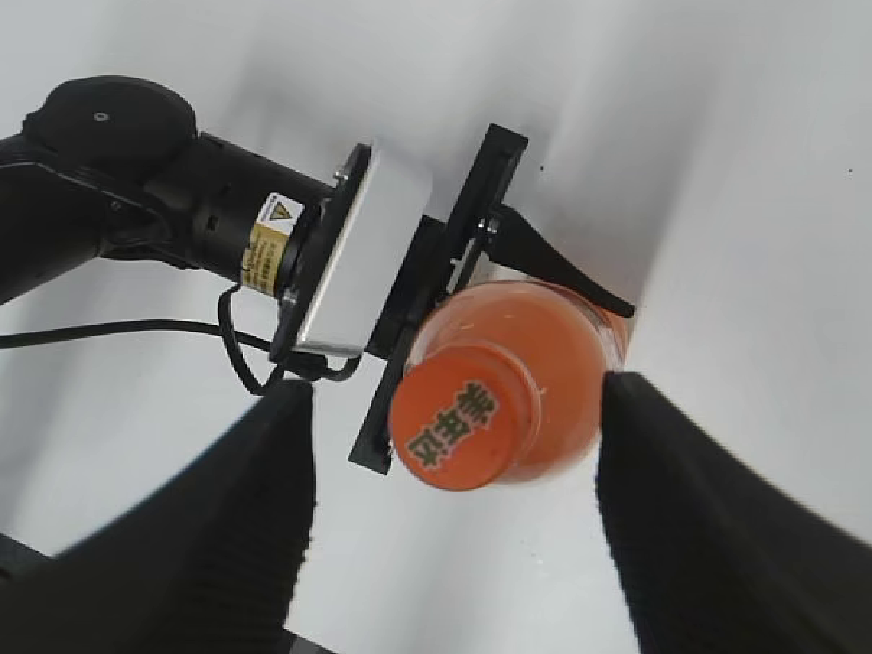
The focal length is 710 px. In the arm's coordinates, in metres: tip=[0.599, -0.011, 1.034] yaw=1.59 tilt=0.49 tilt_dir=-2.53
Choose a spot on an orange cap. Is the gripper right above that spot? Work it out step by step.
Orange cap: pixel (459, 422)
Where the gripper would land: (527, 373)
Offset right in the picture: about -0.015 m
Offset up in the picture: about -0.012 m
Picture right, in the arm's axes = (cos(yaw), sin(yaw)) = (cos(1.59), sin(1.59)) = (-0.019, 1.000)
Picture up, in the arm's axes = (-sin(yaw), cos(yaw)) = (-1.000, -0.019)
Move = offset right * picture right + offset up * picture up = -0.015 * (-0.019, 1.000) + (-0.012) * (-1.000, -0.019) = (0.012, -0.015) m
Target = tip + move = (0.599, -0.011) + (0.012, -0.015) = (0.611, -0.026) m
Length of the move = sqrt(0.012^2 + (-0.015)^2) = 0.019 m
Lined up (within 0.02 m)? 0.019 < 0.02, so yes
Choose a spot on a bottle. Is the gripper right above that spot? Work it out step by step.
Bottle: pixel (495, 402)
Where the gripper would land: (527, 373)
Offset right in the picture: about -0.006 m
Offset up in the picture: about -0.006 m
Picture right, in the arm's axes = (cos(yaw), sin(yaw)) = (cos(1.59), sin(1.59)) = (-0.019, 1.000)
Picture up, in the arm's axes = (-sin(yaw), cos(yaw)) = (-1.000, -0.019)
Move = offset right * picture right + offset up * picture up = -0.006 * (-0.019, 1.000) + (-0.006) * (-1.000, -0.019) = (0.006, -0.006) m
Target = tip + move = (0.599, -0.011) + (0.006, -0.006) = (0.605, -0.017) m
Length of the move = sqrt(0.006^2 + (-0.006)^2) = 0.008 m
Lined up (within 0.02 m)? 0.008 < 0.02, so yes
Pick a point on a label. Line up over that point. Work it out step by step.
Label: pixel (280, 212)
Where the gripper would land: (527, 373)
Offset right in the picture: about -0.145 m
Offset up in the picture: about 0.054 m
Picture right, in the arm's axes = (cos(yaw), sin(yaw)) = (cos(1.59), sin(1.59)) = (-0.019, 1.000)
Picture up, in the arm's axes = (-sin(yaw), cos(yaw)) = (-1.000, -0.019)
Move = offset right * picture right + offset up * picture up = -0.145 * (-0.019, 1.000) + 0.054 * (-1.000, -0.019) = (-0.051, -0.146) m
Target = tip + move = (0.599, -0.011) + (-0.051, -0.146) = (0.548, -0.157) m
Length of the move = sqrt((-0.051)^2 + (-0.146)^2) = 0.155 m
Lined up already (within 0.02 m)? 0.155 >= 0.02, so no
